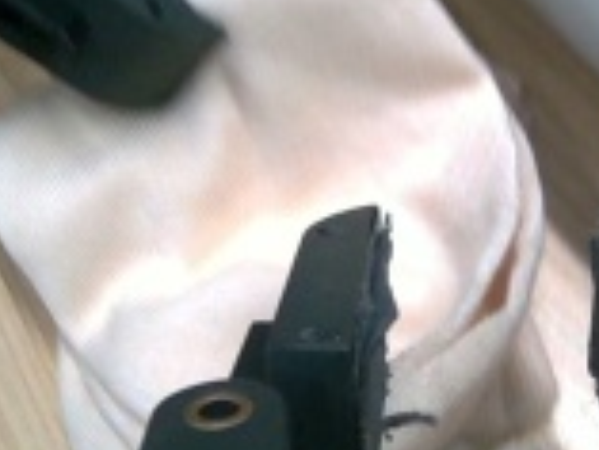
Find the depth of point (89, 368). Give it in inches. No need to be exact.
The depth is 6 inches.
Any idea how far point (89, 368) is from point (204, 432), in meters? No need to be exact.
Roughly 0.09 meters.
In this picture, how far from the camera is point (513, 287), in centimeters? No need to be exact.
Depth: 10 centimeters.
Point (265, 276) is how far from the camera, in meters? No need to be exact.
It's about 0.13 meters away.
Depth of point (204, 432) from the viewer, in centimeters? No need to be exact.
Point (204, 432) sits about 7 centimeters away.
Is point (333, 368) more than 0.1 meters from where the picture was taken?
No
